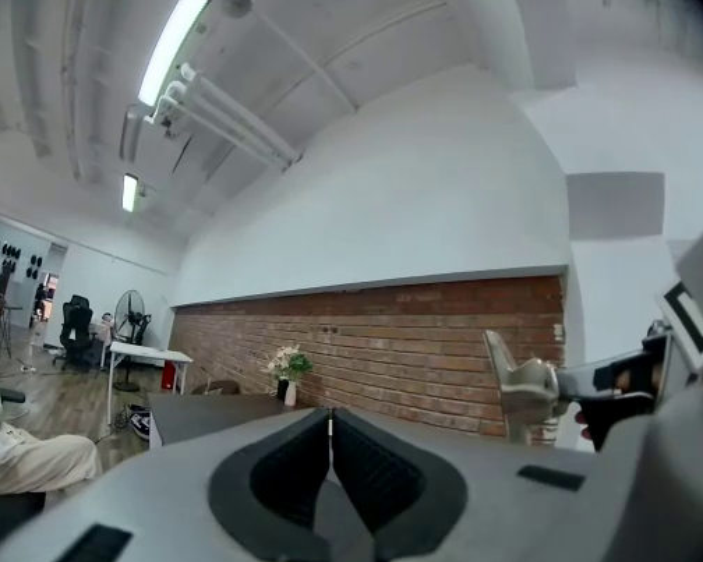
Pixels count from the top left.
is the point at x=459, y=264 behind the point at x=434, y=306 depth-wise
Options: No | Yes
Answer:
No
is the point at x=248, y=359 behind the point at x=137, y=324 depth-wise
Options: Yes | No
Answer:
No
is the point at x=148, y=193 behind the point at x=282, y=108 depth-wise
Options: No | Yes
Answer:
Yes
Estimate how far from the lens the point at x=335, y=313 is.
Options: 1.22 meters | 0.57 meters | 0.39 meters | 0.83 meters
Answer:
1.22 meters
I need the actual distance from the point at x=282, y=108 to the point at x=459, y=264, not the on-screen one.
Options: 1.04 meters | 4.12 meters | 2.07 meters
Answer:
2.07 meters
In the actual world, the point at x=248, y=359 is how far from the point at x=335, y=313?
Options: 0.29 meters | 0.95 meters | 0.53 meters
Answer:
0.95 meters
